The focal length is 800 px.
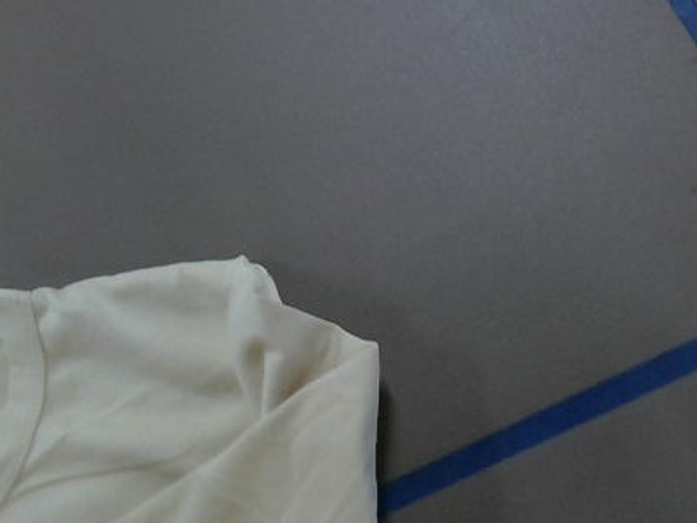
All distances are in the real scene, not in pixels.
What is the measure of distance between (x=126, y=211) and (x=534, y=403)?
0.601 feet

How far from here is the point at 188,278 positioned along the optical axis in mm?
319

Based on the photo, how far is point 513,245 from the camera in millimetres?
301

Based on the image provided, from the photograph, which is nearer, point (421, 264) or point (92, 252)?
point (421, 264)

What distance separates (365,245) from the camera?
0.31 meters

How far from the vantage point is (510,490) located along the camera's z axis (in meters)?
0.29

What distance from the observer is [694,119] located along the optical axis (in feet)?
0.96

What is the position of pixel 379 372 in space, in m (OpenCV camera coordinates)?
(0.012, 0.042, 0.304)

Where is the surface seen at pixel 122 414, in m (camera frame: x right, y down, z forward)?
(-0.087, 0.059, 0.319)

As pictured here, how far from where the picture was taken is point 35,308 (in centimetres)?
34.0

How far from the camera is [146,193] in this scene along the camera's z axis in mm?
340

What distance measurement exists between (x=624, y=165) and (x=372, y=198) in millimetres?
97

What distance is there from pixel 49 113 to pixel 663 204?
26.2cm

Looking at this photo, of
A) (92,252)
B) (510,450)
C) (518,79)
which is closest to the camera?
(510,450)

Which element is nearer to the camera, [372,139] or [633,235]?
[633,235]

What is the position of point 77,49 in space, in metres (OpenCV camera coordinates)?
(-0.123, -0.096, 0.363)

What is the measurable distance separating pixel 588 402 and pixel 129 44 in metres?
0.24

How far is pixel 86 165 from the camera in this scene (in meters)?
0.35

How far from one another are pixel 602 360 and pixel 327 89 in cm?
15.2

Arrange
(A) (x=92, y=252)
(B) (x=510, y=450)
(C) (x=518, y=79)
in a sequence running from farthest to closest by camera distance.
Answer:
(A) (x=92, y=252)
(C) (x=518, y=79)
(B) (x=510, y=450)

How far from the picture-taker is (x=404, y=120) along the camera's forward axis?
0.32 meters

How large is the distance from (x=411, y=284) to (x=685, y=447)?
11.1 cm

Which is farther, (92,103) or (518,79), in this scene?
(92,103)
